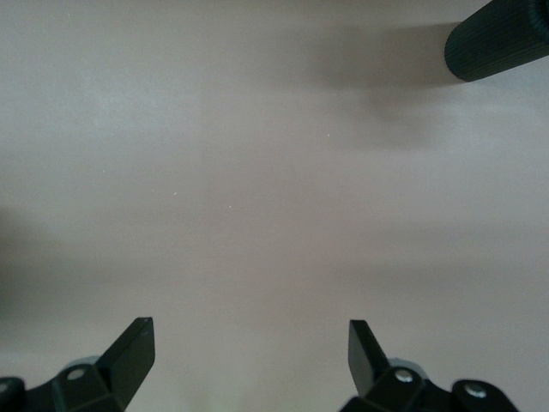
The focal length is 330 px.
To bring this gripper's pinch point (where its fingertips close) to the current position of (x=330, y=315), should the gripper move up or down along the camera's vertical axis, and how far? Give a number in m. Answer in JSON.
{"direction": "down", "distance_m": 0.141}

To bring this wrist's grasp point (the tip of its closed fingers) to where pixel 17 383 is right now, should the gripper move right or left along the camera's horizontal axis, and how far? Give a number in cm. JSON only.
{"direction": "left", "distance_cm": 10.2}

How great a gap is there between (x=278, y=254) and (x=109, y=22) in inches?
18.90

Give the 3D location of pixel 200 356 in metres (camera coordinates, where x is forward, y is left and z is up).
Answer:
(0.632, 0.146, -0.285)

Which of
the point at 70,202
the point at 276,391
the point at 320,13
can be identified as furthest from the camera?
the point at 276,391

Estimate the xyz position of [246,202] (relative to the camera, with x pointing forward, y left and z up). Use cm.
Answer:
(58.4, 5.3, 0.9)

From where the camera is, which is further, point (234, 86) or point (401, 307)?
point (401, 307)

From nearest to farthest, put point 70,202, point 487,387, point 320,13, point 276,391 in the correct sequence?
point 487,387
point 320,13
point 70,202
point 276,391

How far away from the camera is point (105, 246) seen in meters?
0.600

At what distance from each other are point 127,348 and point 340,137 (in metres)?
0.502

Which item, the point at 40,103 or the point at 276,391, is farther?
the point at 276,391

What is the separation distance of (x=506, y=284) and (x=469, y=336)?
0.389 feet

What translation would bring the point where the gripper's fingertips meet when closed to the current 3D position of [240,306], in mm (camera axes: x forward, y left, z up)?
(451, 56, -124)

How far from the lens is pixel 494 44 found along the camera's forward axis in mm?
413

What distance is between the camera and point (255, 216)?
23.15 inches

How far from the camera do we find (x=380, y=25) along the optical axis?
535 millimetres

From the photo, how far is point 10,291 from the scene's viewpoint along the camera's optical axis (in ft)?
2.017

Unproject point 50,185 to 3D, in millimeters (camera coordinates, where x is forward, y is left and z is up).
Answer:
(583, 401, 38)

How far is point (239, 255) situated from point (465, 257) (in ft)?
1.335

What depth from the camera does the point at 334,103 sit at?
55.6 cm

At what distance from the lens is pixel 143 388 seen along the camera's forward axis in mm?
644

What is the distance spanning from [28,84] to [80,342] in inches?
18.63

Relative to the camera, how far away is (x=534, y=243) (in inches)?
23.17

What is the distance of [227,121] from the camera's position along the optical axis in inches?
22.15

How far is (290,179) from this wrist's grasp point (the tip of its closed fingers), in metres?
0.428

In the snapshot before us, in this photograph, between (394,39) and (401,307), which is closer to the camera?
(394,39)

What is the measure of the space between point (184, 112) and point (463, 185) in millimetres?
499
